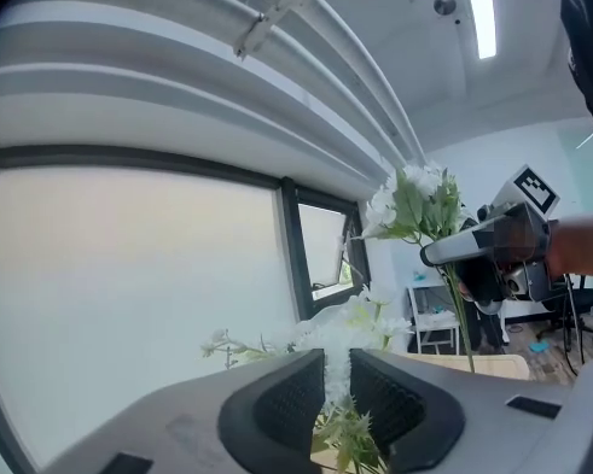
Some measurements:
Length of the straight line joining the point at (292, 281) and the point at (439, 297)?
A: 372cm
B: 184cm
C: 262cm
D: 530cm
B
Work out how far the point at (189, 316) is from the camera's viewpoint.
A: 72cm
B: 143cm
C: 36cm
A
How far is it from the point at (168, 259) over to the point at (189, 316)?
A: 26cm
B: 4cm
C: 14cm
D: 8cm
A
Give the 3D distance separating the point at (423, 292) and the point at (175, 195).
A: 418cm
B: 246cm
B
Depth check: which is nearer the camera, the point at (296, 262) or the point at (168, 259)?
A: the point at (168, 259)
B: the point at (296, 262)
A
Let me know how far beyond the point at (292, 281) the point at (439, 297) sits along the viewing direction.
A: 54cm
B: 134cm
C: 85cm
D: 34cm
A
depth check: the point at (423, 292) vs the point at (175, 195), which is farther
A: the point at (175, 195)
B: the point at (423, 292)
B
